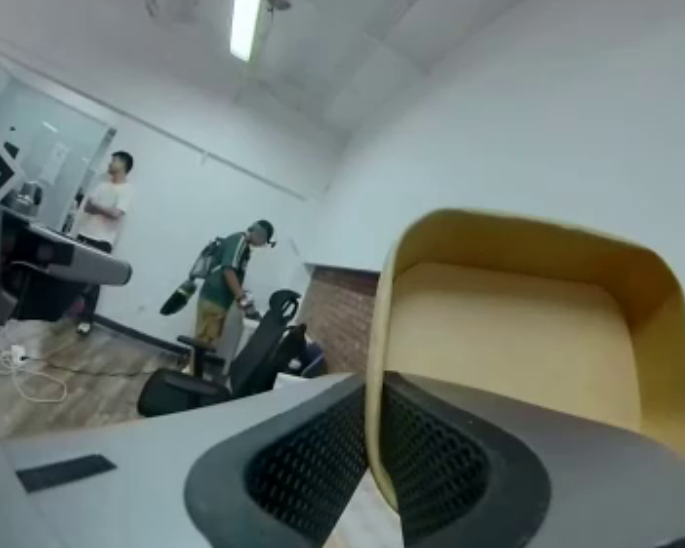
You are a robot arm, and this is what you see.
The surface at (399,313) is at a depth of 14.5 cm.
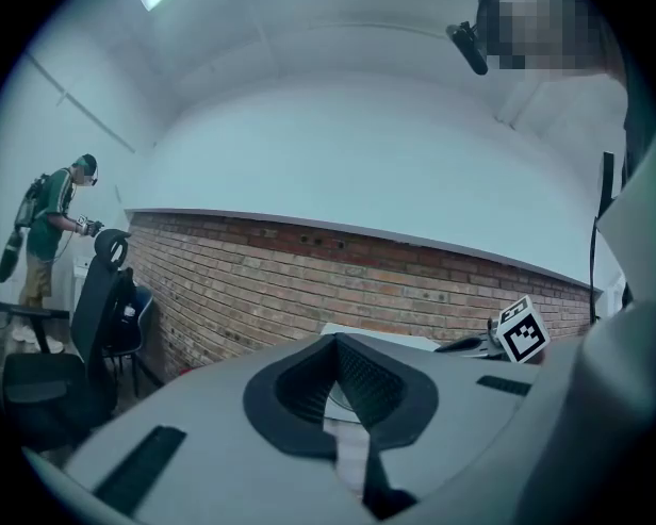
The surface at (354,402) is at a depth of 8.6 cm.
